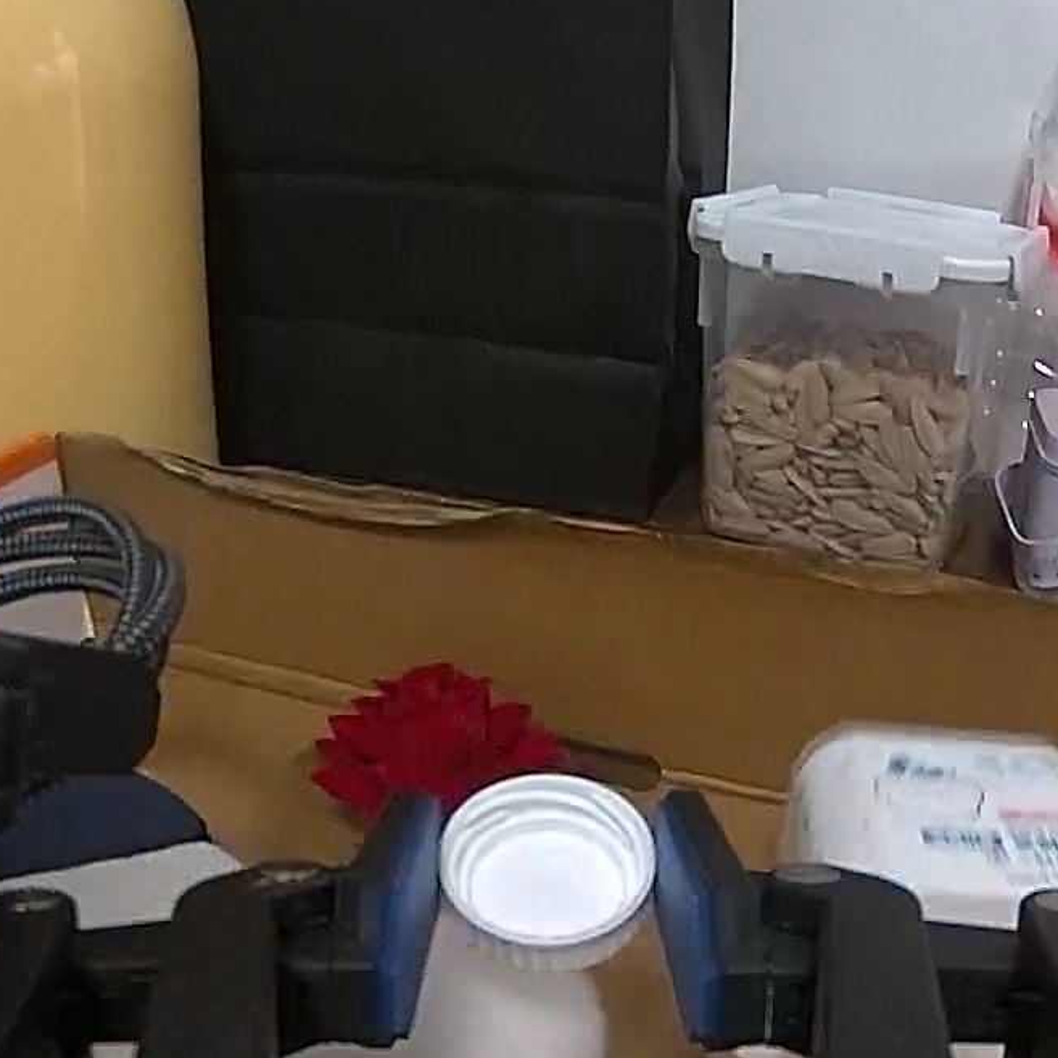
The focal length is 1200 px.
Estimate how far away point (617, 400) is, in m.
0.454
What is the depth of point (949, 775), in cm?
21.6
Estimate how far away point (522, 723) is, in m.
0.284
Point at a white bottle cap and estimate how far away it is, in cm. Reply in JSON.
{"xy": [540, 862], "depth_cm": 12.6}
